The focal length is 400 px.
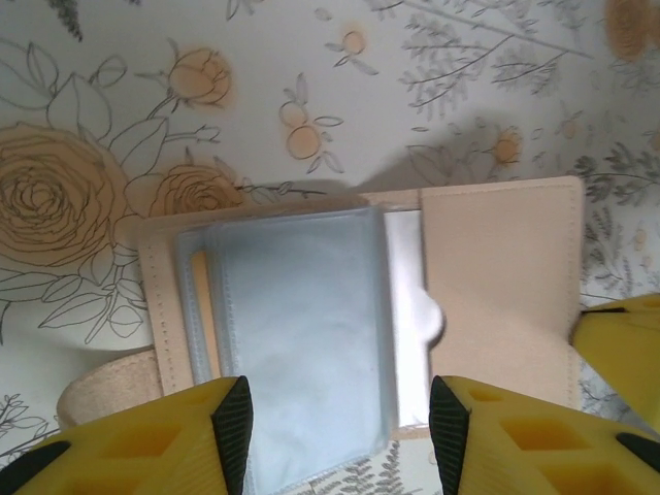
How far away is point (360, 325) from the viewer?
0.152 metres

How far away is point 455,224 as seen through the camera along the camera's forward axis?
15.2 cm

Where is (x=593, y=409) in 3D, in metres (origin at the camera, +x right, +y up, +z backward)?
(0.163, -0.101, -0.248)

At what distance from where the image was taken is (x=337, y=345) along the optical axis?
148 millimetres

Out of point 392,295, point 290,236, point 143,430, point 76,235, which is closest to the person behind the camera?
point 143,430

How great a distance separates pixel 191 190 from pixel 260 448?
0.092m

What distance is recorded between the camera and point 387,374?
16.0cm

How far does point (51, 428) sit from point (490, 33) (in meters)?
0.221

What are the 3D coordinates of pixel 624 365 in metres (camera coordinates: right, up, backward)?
(0.100, -0.040, -0.136)

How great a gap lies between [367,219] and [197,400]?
0.090m

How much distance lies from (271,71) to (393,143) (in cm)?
5.4

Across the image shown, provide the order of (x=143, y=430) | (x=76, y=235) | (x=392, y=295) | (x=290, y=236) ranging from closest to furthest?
(x=143, y=430) → (x=76, y=235) → (x=290, y=236) → (x=392, y=295)

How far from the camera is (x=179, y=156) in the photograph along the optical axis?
0.125m

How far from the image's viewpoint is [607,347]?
0.466ft

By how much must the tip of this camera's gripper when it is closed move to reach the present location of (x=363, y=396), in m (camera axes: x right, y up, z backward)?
(0.010, -0.023, -0.062)

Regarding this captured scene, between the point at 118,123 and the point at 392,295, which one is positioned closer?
the point at 118,123

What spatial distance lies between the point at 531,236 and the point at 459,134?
2.16 inches

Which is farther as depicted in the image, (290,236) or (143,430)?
(290,236)

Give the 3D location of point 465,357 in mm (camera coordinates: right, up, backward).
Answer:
(53, -44, -160)

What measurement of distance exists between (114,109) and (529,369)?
0.568 ft

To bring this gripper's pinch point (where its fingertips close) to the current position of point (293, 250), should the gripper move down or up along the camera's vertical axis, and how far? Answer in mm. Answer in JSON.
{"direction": "up", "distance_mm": 34}

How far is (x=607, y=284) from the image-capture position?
241 millimetres

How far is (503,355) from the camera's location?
159mm

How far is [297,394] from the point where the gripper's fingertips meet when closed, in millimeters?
55

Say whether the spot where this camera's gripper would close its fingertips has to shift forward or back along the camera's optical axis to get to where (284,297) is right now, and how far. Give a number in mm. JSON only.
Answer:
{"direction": "forward", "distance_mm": 43}

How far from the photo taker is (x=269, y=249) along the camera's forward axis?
0.134 m

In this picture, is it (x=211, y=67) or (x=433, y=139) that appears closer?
(x=211, y=67)
